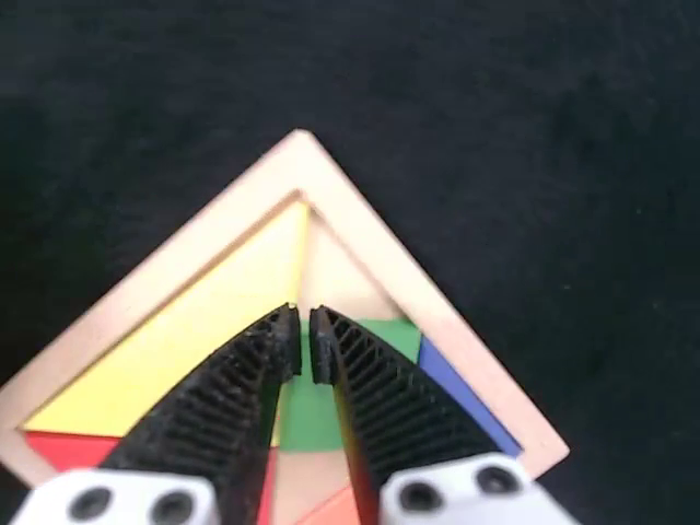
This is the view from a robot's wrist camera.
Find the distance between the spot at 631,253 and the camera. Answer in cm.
14.5 cm
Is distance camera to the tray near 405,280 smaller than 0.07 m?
No
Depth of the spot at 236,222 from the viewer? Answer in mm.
135 mm
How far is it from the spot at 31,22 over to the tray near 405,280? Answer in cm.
11.6 cm
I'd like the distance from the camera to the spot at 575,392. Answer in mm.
155 mm
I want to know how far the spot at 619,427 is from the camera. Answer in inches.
6.2 in
